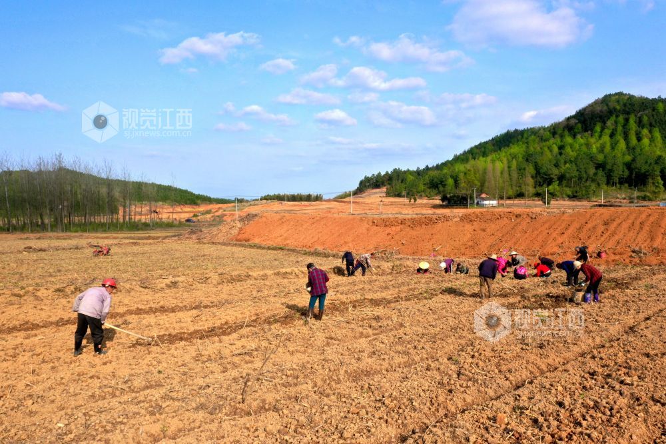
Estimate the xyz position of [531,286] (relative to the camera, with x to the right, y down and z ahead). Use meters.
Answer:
(6.17, 1.99, 14.09)

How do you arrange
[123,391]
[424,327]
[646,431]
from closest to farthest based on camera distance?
[646,431]
[123,391]
[424,327]

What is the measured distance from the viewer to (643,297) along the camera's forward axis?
11.8 metres

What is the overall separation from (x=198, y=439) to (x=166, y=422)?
0.61 metres

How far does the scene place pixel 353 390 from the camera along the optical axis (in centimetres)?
627

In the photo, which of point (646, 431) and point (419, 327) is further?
point (419, 327)

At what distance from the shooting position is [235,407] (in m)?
5.83

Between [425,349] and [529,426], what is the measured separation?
2.90 metres

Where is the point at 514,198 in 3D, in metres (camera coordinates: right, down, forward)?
(25.47, -3.32, 63.69)

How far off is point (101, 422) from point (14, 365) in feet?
10.6

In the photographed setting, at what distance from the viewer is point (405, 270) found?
1827 centimetres

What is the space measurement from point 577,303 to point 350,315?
18.8ft

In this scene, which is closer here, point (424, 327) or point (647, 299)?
point (424, 327)

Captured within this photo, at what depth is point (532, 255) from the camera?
2133 centimetres

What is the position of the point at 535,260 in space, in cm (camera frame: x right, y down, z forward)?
(920, 174, 2059)

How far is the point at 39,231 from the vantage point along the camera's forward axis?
48.4 metres

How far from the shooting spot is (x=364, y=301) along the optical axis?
12547mm

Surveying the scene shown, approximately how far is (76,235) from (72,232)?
5224 millimetres

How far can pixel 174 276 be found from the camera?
16328 mm

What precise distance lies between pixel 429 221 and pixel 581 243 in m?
9.87

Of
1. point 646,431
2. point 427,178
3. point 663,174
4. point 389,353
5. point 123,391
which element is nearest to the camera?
point 646,431

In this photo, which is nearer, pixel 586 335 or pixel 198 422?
pixel 198 422

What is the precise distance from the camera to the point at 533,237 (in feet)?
77.3
